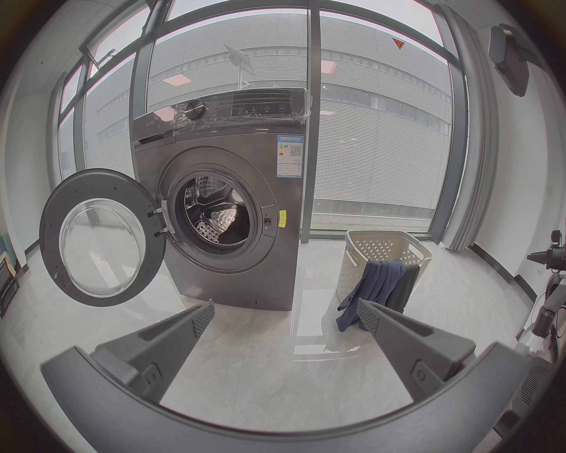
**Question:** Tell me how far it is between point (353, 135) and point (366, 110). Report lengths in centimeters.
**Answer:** 24.2

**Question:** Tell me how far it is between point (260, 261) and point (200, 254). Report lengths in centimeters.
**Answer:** 23.9

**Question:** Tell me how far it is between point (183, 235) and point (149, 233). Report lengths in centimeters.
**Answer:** 12.4

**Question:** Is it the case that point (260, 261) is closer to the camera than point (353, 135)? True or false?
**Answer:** True.

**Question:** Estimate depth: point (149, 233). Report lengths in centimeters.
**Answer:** 42.5

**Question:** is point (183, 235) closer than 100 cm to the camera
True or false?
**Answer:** True.

